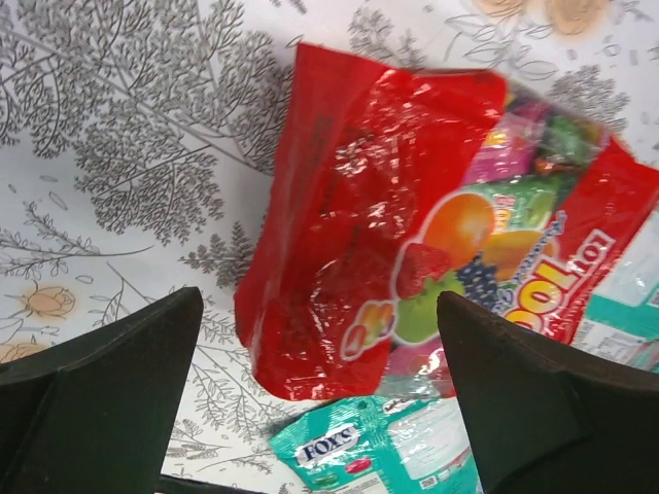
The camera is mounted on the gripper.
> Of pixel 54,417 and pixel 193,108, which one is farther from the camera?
Pixel 193,108
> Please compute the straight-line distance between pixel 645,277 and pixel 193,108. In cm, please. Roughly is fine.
27 centimeters
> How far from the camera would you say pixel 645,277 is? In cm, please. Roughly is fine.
24 centimeters
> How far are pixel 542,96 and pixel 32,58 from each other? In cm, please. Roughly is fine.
22 centimeters
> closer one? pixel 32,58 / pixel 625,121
Pixel 32,58
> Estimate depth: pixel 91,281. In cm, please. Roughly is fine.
19 centimeters
